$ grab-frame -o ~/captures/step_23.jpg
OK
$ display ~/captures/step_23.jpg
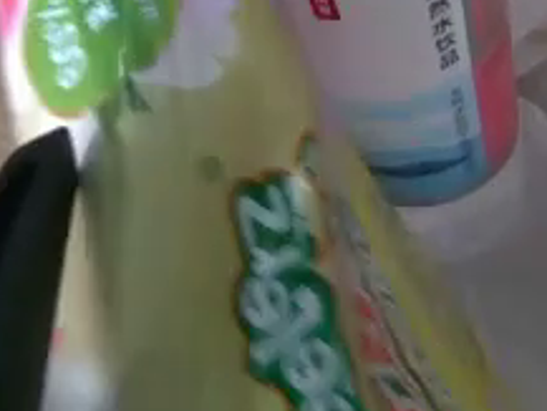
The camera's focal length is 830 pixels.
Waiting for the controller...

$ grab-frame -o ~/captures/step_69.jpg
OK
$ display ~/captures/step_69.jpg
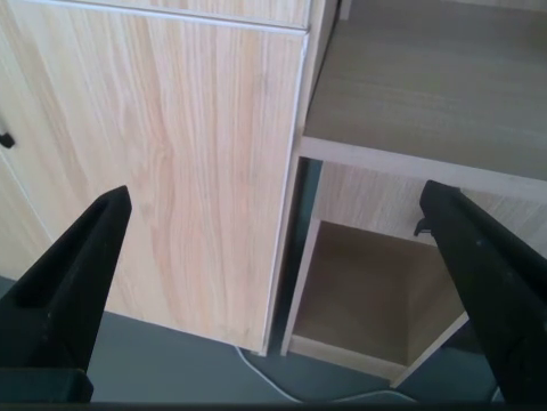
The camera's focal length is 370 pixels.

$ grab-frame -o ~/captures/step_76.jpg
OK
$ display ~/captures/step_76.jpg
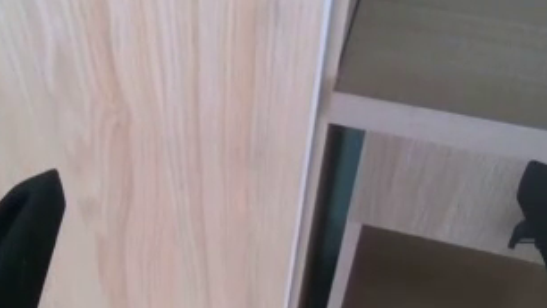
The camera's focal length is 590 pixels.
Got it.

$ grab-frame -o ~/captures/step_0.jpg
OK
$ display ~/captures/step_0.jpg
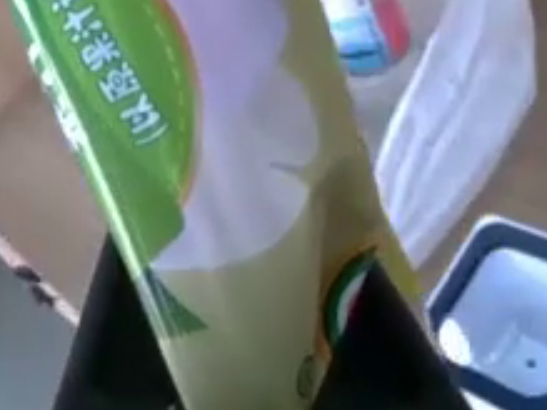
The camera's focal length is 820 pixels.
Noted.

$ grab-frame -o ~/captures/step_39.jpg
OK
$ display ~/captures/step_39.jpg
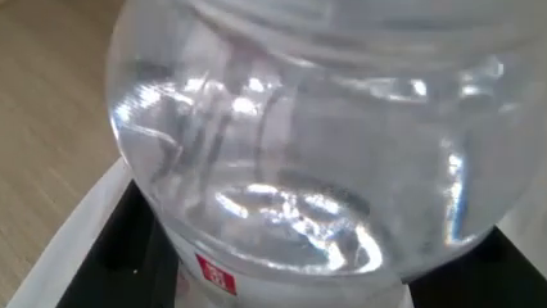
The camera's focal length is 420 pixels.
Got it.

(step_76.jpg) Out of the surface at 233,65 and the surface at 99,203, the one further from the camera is the surface at 99,203.
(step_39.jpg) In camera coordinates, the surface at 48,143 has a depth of 35 centimeters.
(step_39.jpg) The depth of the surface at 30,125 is 36 centimeters.
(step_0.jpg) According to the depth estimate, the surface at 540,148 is 57 centimeters from the camera.
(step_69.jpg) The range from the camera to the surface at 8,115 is 49 centimeters.
